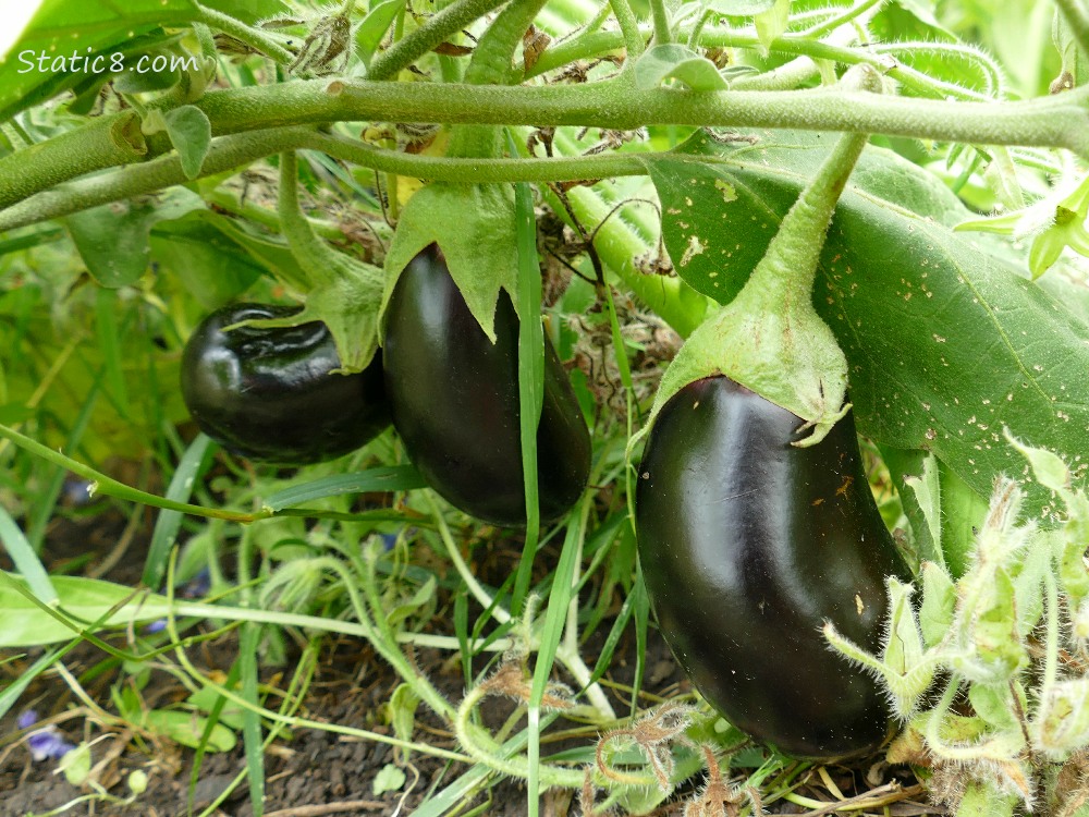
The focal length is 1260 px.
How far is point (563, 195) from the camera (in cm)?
43.8
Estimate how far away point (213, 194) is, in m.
0.47
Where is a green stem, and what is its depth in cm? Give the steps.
Position in the image: (323, 624)
Endpoints: (170, 607), (511, 647)
Span in pixels = √((511 − 170)² + (647 − 607)²) = 343 px
True span ≈ 12.5 cm
Distance = focal length × true span / span in pixels = 1260 × 12.5 / 343 = 45.9 cm
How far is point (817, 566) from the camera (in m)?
0.34
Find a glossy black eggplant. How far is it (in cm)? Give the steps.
Position in the image: (767, 569)
Endpoints: (702, 381), (831, 757)
Span in pixels = √((831 − 702)² + (757 − 381)²) = 398 px
True span ≈ 10.7 cm
Distance = focal length × true span / span in pixels = 1260 × 10.7 / 398 = 33.9 cm
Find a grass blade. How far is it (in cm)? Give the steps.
Position in the image: (528, 373)
Endpoints: (506, 132), (521, 609)
Span in pixels = √((521 − 506)² + (609 − 132)²) = 477 px
True span ≈ 14.8 cm
Distance = focal length × true span / span in pixels = 1260 × 14.8 / 477 = 39.1 cm
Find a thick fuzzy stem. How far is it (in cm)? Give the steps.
Position in the image: (812, 211)
Endpoints: (775, 297), (873, 72)
Span in pixels = √((873 − 775)² + (297 − 72)²) = 245 px
True span ≈ 6.9 cm
Distance = focal length × true span / span in pixels = 1260 × 6.9 / 245 = 35.5 cm
